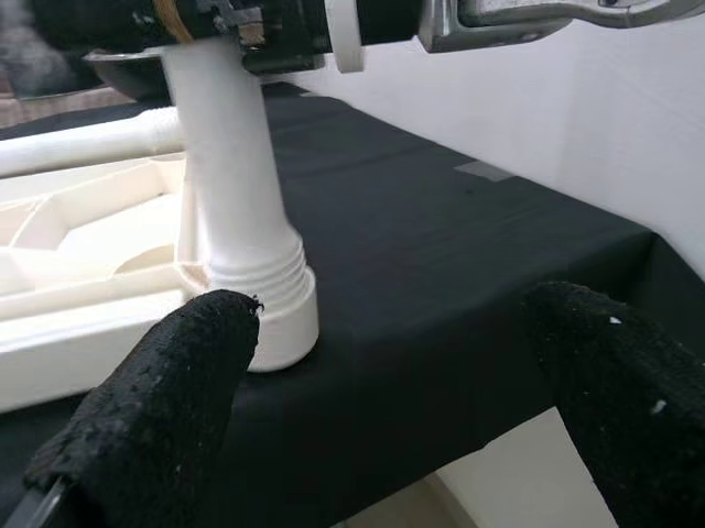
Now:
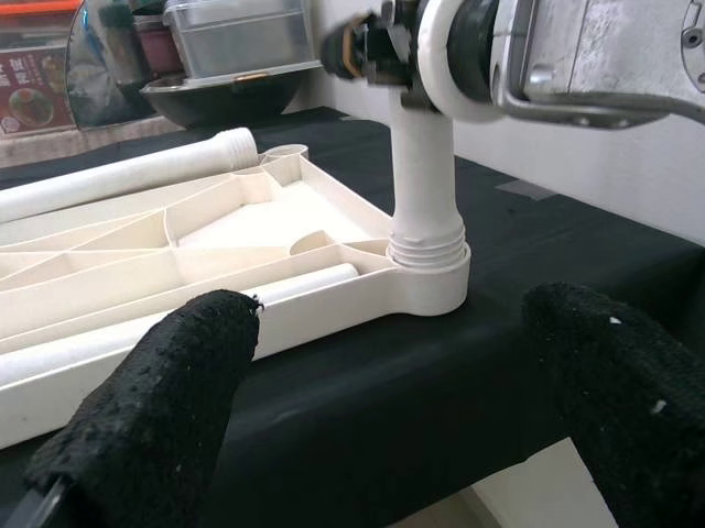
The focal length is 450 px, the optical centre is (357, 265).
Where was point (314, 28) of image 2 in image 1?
out of view
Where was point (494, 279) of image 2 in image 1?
[447, 264]
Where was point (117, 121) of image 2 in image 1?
[60, 91]
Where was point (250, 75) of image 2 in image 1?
hidden
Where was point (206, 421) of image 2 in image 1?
on the gripper
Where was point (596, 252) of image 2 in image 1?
[550, 236]
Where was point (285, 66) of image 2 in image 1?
hidden
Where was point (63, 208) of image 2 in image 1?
out of view
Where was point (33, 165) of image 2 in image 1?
out of view
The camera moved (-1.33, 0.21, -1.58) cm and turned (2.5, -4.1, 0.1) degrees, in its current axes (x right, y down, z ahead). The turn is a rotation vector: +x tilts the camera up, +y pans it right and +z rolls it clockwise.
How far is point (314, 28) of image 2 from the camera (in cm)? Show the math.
In image 1: out of view, so can't triangulate
Estimated depth ≈ 86.2 cm
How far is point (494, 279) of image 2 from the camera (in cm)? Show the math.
In image 1: (447, 264)
Lens distortion: small
Without the rotation = (447, 264) rotated by (-2.5, 4.1, -0.1) degrees = (481, 284)
Disparity in x = 481 − 494 = -13 px
Pixels from centre = 481 − 357 = 124 px
Depth = (focal length × move right − pixels from centre × move ahead) / disparity = (450 × (-1.33) − 124 × (-1.58)) / (-13) = (-598.5 − (-195.92)) / (-13) = -402.58 / (-13) = 31.0 cm
